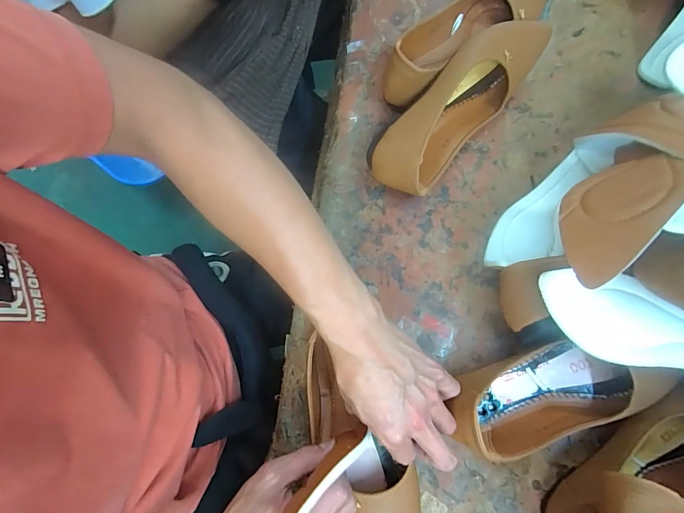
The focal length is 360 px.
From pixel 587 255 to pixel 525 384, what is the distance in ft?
0.55

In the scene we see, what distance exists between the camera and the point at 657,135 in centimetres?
32.3

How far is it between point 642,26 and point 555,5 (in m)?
0.12

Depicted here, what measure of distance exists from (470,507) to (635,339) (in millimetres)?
228

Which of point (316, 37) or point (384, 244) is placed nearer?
point (384, 244)

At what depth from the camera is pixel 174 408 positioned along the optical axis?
1.230ft

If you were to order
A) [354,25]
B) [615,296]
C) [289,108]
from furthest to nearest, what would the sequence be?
[289,108]
[354,25]
[615,296]

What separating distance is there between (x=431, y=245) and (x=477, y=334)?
11.2cm

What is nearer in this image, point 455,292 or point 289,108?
point 455,292

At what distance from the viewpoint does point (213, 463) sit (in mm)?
423

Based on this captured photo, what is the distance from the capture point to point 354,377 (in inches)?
11.62

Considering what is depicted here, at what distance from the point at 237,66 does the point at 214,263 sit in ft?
0.91

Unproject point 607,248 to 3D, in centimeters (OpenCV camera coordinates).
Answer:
(20.3, -0.6, 27.3)

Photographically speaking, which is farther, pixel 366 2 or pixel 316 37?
pixel 316 37

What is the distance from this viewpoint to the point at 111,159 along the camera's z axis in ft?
3.35

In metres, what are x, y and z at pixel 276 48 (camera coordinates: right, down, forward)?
(-0.098, -0.312, 0.535)

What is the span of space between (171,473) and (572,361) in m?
0.44

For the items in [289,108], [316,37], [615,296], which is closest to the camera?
[615,296]

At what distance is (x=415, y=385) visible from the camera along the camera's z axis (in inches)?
11.69

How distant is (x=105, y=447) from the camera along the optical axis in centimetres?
28.5

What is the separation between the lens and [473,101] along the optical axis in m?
0.45

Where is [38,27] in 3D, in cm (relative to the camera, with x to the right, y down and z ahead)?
(-16.1, -12.2, 18.9)

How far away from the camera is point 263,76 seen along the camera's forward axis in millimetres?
525
